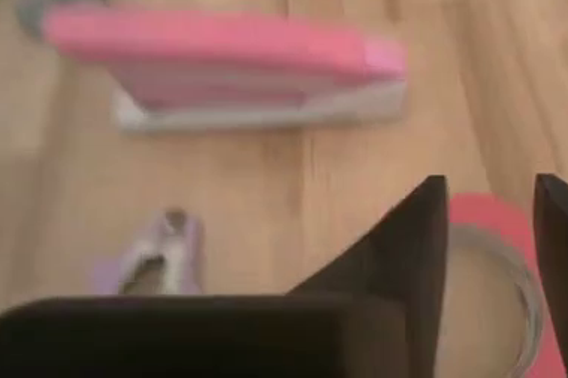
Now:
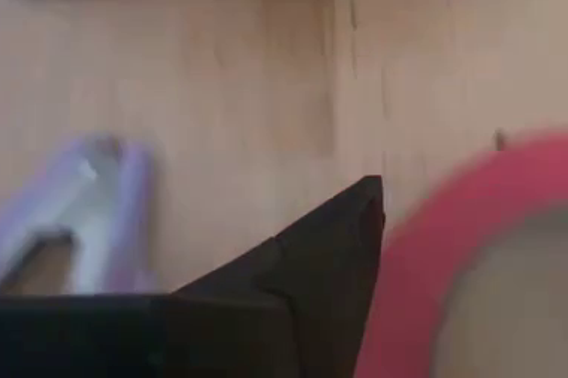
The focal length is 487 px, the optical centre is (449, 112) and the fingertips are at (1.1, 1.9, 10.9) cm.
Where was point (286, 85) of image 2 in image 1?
[275, 183]
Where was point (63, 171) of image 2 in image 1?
[153, 226]
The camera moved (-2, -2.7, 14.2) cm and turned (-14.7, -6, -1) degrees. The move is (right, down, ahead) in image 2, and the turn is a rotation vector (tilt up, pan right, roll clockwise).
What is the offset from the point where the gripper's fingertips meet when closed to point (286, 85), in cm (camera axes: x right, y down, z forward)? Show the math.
In image 1: (275, 183)
Lens distortion: small
Corrected for the turn = (275, 183) rotated by (14.7, 6, 1) degrees = (331, 54)
Parallax in x = 331 - 286 = 45 px
Pixels from centre = 331 - 449 = -118 px
Depth = (focal length × move right - pixels from centre × move ahead) / parallax = (487 × (-2) - (-118) × 14.2) / 45 = (-974 - (-1675.6)) / 45 = 701.6 / 45 = 15.6 cm
Right of the camera = (x - centre x) × depth / focal length = (286 - 449) × 15.6 / 487 = -5.2 cm
Down from the camera = (y - centre y) × depth / focal length = (85 - 112) × 15.6 / 487 = -0.9 cm
Offset = (right, down, depth) - fingertips = (-5.2, -0.9, 15.6) - (1.1, 1.9, 10.9) = (-6.3, -2.8, 4.7) cm
Would the fingertips close on that exact spot? no
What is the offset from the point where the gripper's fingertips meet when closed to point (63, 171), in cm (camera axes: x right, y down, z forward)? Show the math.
In image 1: (153, 226)
Lens distortion: small
Corrected for the turn = (153, 226) rotated by (14.7, 6, 1) degrees = (224, 92)
Parallax in x = 224 - 63 = 161 px
Pixels from centre = 224 - 449 = -225 px
Depth = (focal length × move right - pixels from centre × move ahead) / parallax = (487 × (-2) - (-225) × 14.2) / 161 = (-974 - (-3195)) / 161 = 2221 / 161 = 13.8 cm
Right of the camera ≈ -11.1 cm
Down from the camera ≈ 1.7 cm
Offset = (right, down, depth) - fingertips = (-11.1, 1.7, 13.8) - (1.1, 1.9, 10.9) = (-12.2, -0.2, 2.9) cm
Would the fingertips close on that exact spot? no
